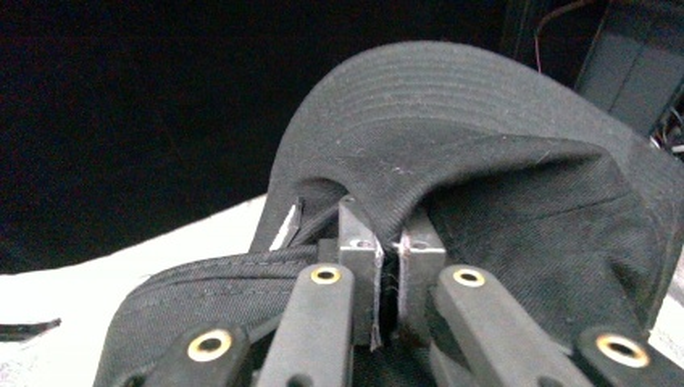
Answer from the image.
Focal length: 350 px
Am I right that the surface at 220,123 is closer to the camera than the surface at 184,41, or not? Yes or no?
no
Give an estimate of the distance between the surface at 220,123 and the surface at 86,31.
35.1 cm
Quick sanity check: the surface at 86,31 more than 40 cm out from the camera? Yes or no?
yes
